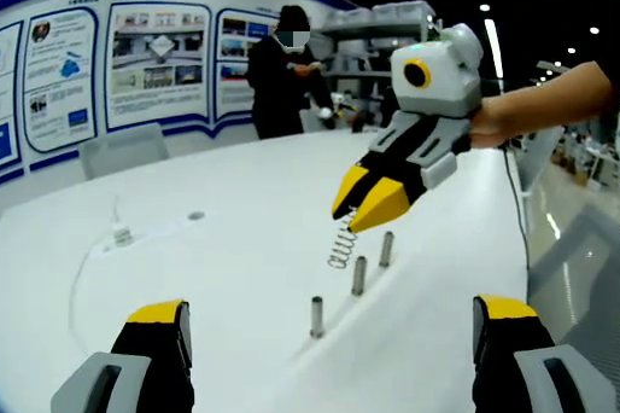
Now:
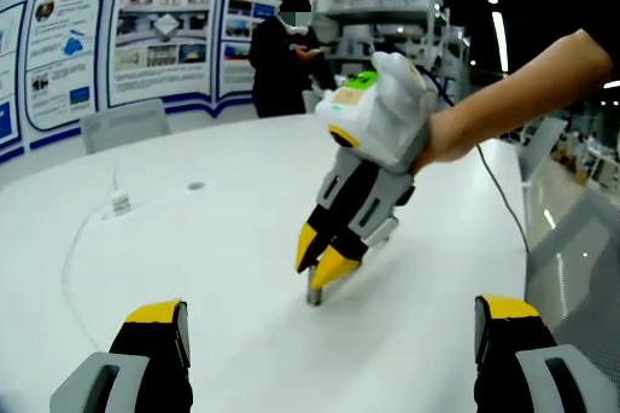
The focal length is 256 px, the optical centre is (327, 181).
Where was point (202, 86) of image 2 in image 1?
[199, 107]
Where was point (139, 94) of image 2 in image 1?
[137, 117]
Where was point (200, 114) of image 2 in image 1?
[199, 135]
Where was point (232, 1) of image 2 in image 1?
[226, 21]
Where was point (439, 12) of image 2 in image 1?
[432, 23]
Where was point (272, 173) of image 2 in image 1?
[273, 199]
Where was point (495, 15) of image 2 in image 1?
[487, 22]
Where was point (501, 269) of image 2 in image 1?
[505, 288]
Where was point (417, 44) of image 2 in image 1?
hidden
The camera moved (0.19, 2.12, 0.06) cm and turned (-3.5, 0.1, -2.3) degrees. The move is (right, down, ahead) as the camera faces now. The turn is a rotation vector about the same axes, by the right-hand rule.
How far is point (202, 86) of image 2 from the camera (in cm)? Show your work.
In image 1: (199, 107)
Lens distortion: too large to triangulate
Estimated depth: about 191.9 cm
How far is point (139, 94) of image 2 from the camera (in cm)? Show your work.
In image 1: (137, 117)
Lens distortion: too large to triangulate
Estimated depth: about 151.3 cm
